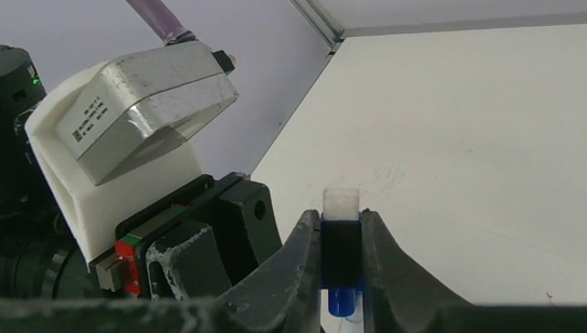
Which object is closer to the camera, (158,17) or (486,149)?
(158,17)

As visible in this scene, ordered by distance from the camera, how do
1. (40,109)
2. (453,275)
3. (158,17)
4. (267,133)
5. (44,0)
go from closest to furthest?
(40,109)
(158,17)
(453,275)
(44,0)
(267,133)

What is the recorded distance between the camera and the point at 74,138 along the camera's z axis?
0.459 ft

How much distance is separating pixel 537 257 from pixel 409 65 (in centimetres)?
34.3

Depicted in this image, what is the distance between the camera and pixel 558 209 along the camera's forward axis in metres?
0.370

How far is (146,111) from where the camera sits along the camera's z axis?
0.414 feet

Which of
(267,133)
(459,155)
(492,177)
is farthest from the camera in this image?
(267,133)

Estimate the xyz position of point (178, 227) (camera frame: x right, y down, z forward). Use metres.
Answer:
(-0.038, 0.021, 0.163)

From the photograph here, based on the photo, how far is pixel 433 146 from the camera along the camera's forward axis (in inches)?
20.00

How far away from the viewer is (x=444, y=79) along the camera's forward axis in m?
0.560

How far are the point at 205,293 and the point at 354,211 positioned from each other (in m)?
0.059

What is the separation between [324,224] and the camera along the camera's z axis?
0.432 ft

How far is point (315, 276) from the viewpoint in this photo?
0.100 m

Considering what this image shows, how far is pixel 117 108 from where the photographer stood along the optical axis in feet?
0.421

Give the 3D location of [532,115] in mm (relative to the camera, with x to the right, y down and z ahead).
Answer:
(240, -51, 442)

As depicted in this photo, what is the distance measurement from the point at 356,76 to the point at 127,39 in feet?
1.083

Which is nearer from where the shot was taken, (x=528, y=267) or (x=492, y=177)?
(x=528, y=267)

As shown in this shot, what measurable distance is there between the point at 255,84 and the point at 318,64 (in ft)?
0.451

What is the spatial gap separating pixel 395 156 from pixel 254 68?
1.178 feet

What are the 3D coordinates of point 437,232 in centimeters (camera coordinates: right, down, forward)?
(14.0, 6.4, 43.9)

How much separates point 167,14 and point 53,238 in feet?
0.346

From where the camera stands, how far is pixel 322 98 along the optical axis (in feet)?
2.373

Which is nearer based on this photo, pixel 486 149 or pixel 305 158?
pixel 486 149
